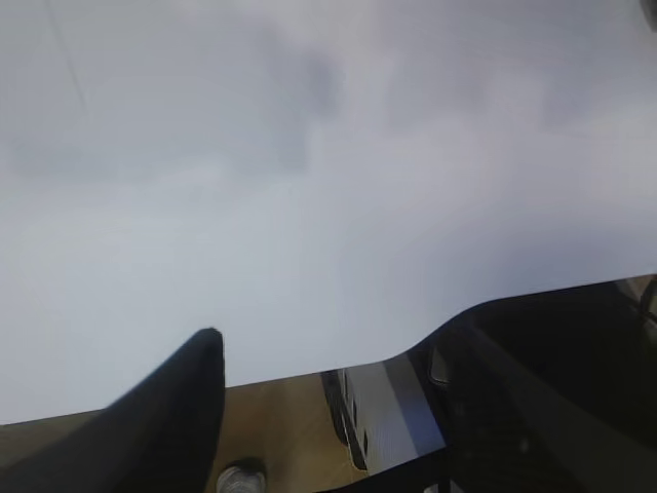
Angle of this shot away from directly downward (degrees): 23
